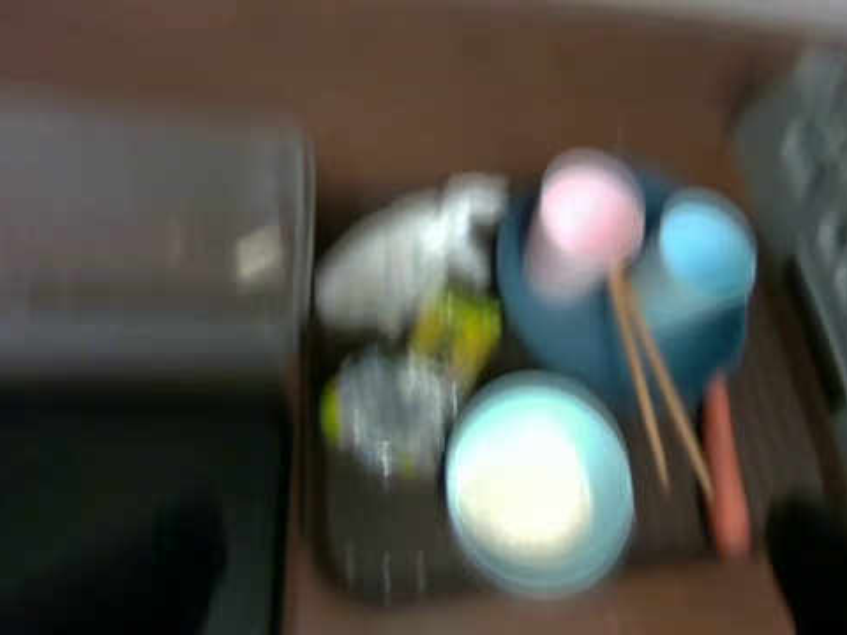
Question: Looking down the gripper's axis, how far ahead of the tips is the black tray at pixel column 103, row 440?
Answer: Around 208 millimetres to go.

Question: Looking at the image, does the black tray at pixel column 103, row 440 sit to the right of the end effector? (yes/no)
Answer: No.

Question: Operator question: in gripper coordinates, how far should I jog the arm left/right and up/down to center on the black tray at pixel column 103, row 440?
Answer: The gripper should go 240 millimetres left and 148 millimetres down.

